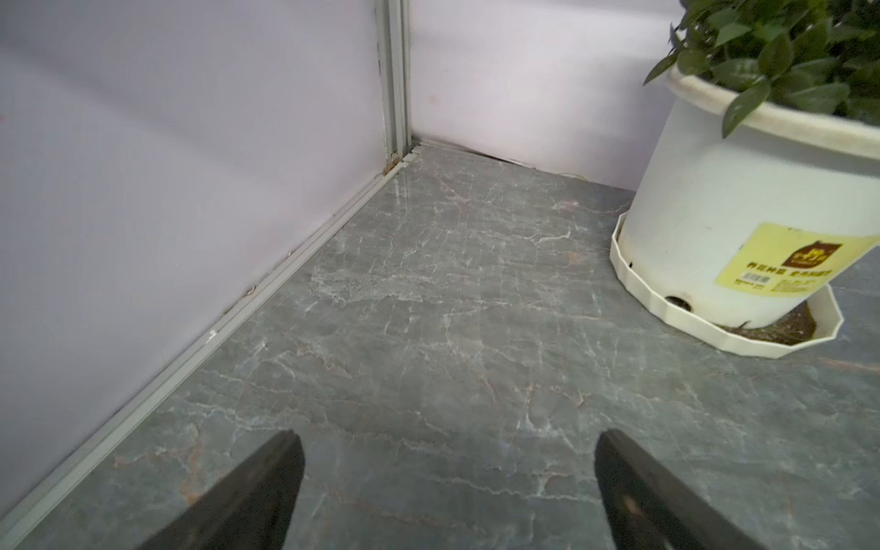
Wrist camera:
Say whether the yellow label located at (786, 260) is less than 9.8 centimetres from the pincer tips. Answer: nope
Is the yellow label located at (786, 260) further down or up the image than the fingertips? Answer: up
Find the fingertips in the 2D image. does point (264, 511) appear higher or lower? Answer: lower
